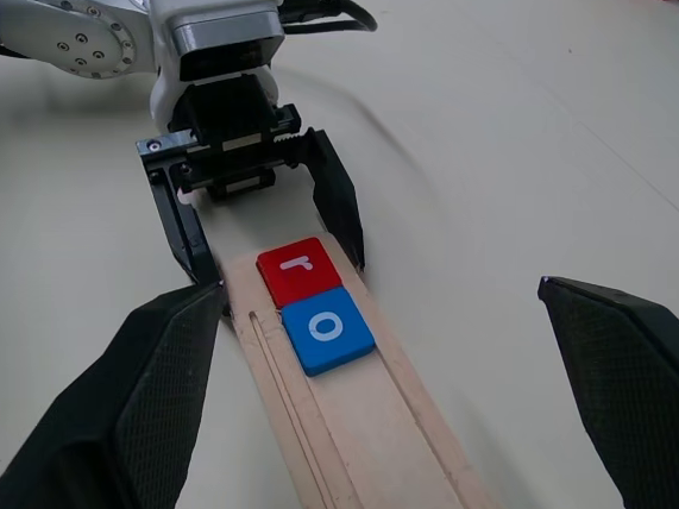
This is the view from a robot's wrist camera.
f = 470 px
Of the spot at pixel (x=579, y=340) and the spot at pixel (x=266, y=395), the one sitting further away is the spot at pixel (x=266, y=395).
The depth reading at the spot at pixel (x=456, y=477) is 7 inches.
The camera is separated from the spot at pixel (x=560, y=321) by 4 inches.
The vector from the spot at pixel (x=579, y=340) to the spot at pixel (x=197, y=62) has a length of 6 inches.
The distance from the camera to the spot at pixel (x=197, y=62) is 7 inches.
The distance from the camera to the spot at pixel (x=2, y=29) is 9 inches.
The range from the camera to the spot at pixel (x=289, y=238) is 10 inches.
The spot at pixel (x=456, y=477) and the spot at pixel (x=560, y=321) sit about 4 inches from each other.
